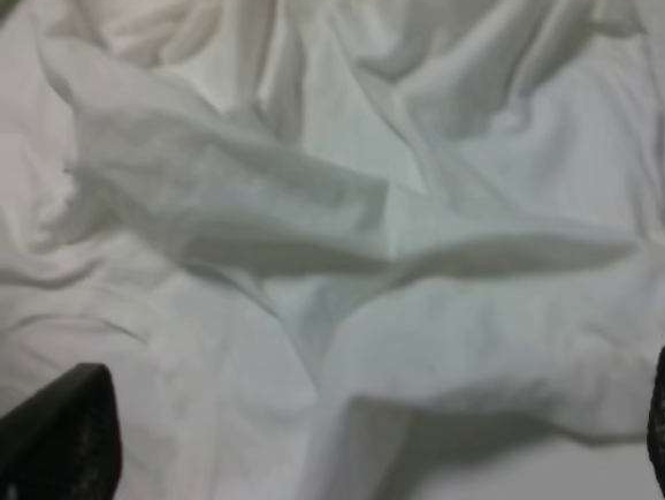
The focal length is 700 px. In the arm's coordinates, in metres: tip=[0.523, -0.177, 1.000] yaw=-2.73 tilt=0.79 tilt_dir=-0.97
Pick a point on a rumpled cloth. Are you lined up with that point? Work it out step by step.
Rumpled cloth: at (380, 211)
Where the gripper would land, going straight down: (455, 469)
Gap right in the image: about -0.031 m
Gap up in the image: about 0.127 m
Image right, in the arm's axes = (cos(yaw), sin(yaw)) = (cos(-2.73), sin(-2.73)) = (-0.916, -0.400)
Image up, in the arm's axes = (-sin(yaw), cos(yaw)) = (0.400, -0.916)
Move = gap right * image right + gap up * image up = -0.031 * (-0.916, -0.400) + 0.127 * (0.400, -0.916) = (0.079, -0.104) m
New position = tip + move = (0.523, -0.177) + (0.079, -0.104) = (0.602, -0.281) m
Distance to move = sqrt(0.079^2 + (-0.104)^2) = 0.131 m
Lined up (within 0.02 m)? 0.131 >= 0.02, so no
